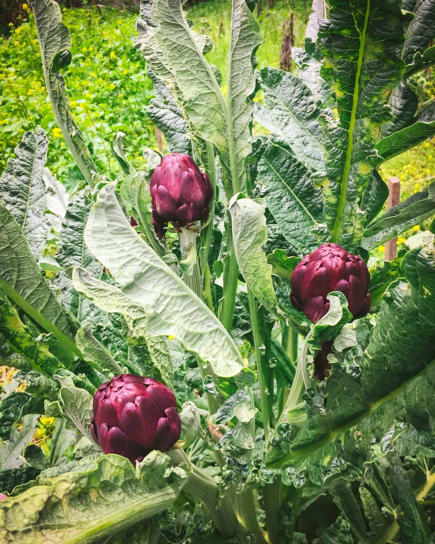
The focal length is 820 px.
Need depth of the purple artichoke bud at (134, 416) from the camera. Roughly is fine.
~724 millimeters
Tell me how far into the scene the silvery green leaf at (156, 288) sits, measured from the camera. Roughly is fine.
~699 millimeters
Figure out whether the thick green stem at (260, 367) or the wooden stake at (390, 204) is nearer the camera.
The thick green stem
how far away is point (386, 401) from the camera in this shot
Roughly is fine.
~746 millimeters
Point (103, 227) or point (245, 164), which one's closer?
Point (103, 227)
